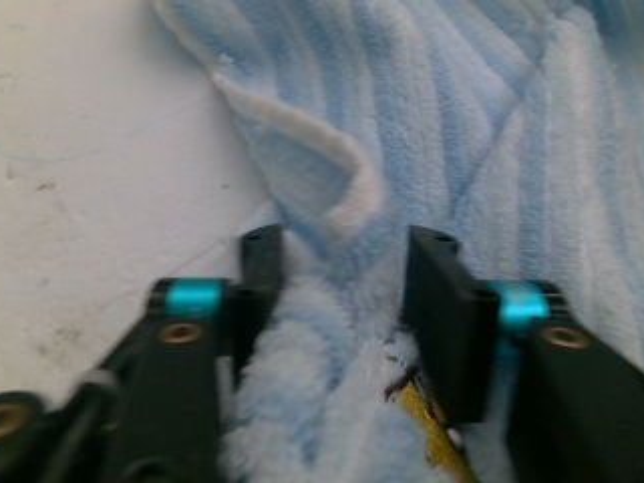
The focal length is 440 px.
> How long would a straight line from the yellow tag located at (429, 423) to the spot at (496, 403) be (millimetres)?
about 13 mm
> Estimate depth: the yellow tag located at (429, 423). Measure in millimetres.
about 82 mm
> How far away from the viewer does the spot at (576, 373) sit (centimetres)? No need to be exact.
about 6 cm
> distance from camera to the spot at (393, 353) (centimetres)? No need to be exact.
about 9 cm
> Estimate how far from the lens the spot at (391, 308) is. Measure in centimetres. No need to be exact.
about 10 cm
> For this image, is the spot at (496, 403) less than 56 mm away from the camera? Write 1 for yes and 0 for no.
0
